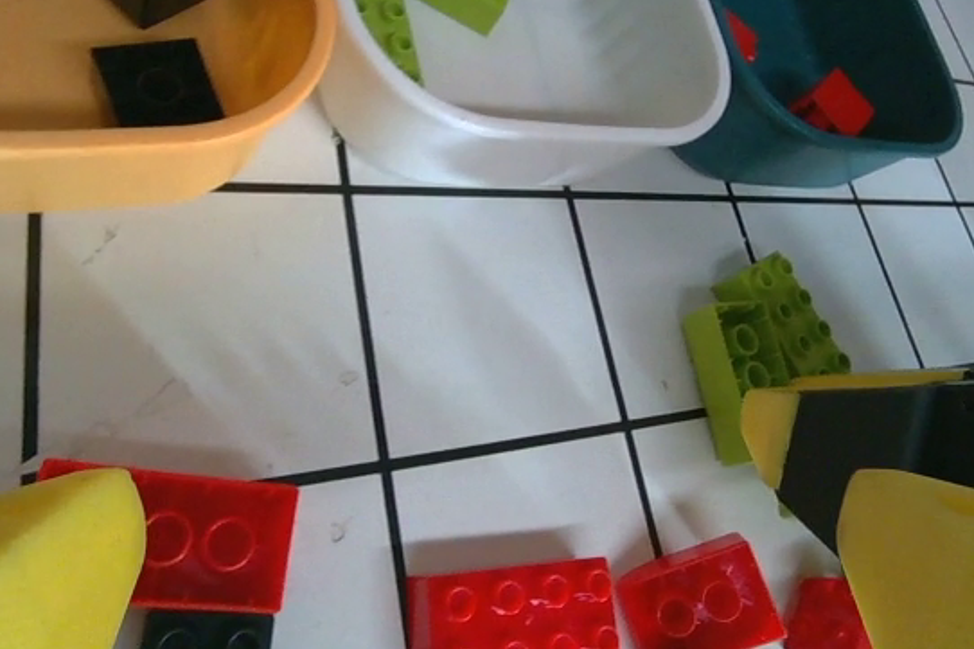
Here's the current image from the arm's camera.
Query: With the white container @ (602,63) as the reference, is the small square black plastic brick @ (155,81) to its left or right in the image?
Result: left
Query: Hey, can you tell me whether the small square black plastic brick @ (155,81) is closer to the camera or farther from it than the white container @ (602,63)?
Result: closer
